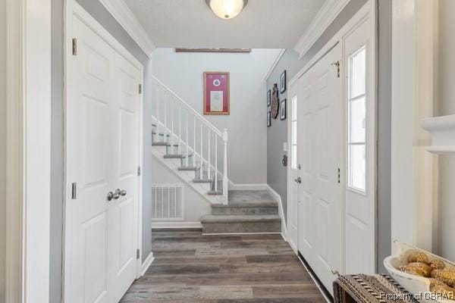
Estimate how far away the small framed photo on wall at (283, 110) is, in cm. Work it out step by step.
Edge pixels: (283, 99), (283, 120)
True size ~ 29.0 cm
Size in the image = 120 - 99 = 21 px
Focal length ~ 260 px
Depth = focal length * true size / size in the image = 260 * 29.0 / 21 = 359.0 cm
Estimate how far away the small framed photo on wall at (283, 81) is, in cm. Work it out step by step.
Edge pixels: (283, 71), (283, 93)
True size ~ 30.4 cm
Size in the image = 93 - 71 = 22 px
Depth = focal length * true size / size in the image = 260 * 30.4 / 22 = 359.3 cm
